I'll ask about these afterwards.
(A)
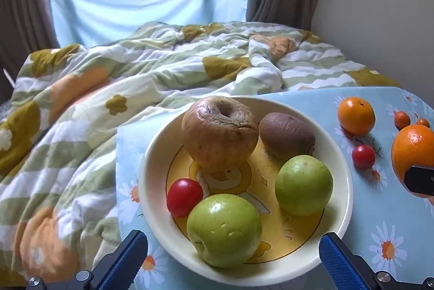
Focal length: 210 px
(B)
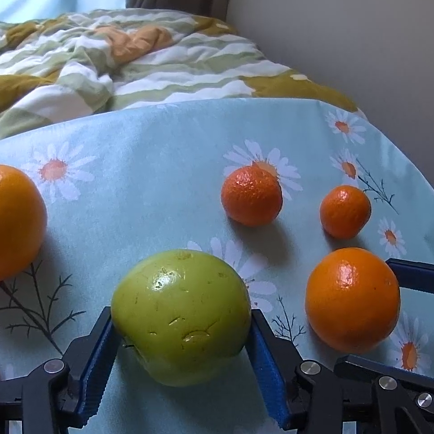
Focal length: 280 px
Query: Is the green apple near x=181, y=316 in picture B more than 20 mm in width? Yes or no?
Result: yes
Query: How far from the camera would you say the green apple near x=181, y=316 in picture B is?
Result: 86 mm
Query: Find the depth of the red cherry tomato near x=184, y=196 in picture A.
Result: 165 mm
